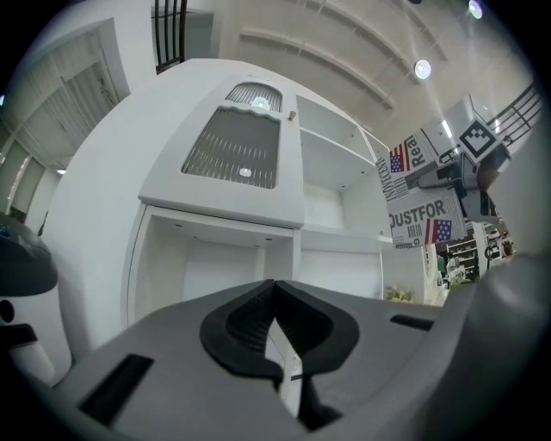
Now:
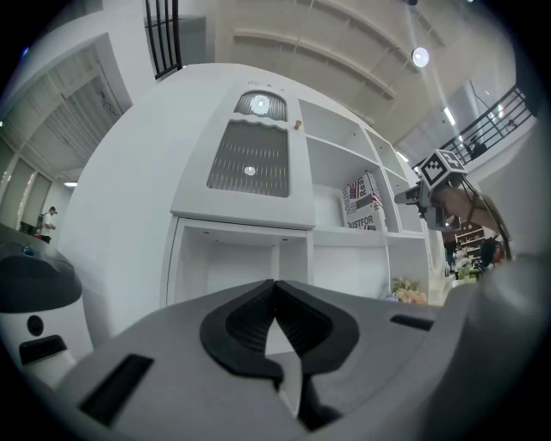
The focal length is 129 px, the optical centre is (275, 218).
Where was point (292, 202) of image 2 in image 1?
[278, 195]
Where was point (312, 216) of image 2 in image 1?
[300, 213]
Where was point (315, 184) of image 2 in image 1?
[307, 183]
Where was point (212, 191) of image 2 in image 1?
[187, 177]
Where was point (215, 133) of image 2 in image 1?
[201, 118]
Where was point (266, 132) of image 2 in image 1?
[257, 121]
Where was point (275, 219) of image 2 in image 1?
[256, 213]
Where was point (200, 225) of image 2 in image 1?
[169, 215]
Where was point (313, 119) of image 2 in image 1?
[310, 116]
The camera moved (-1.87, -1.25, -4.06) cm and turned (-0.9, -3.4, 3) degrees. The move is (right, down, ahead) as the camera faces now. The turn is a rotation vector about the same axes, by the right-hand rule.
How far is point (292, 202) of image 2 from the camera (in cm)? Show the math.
In image 1: (278, 195)
Lens distortion: small
Corrected for the turn = (278, 195) rotated by (0.9, 3.4, -3) degrees = (284, 193)
Disparity in y = 193 − 202 = -9 px, too small to triangulate
Estimated depth ≈ 27.9 cm
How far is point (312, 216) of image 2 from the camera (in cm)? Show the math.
In image 1: (300, 213)
Lens distortion: small
Corrected for the turn = (300, 213) rotated by (0.9, 3.4, -3) degrees = (308, 209)
Disparity in y = 209 − 216 = -7 px, too small to triangulate
Estimated depth ≈ 28.0 cm
